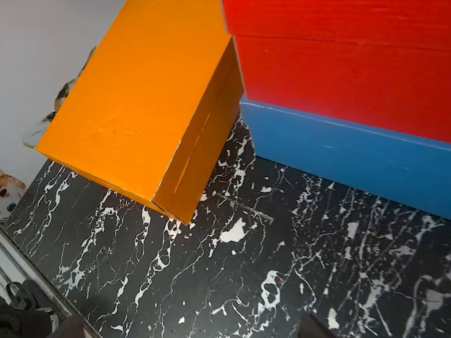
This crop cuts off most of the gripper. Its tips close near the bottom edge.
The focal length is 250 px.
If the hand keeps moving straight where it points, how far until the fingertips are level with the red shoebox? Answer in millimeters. 109
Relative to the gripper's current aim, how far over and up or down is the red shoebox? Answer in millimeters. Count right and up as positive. (137, 90)
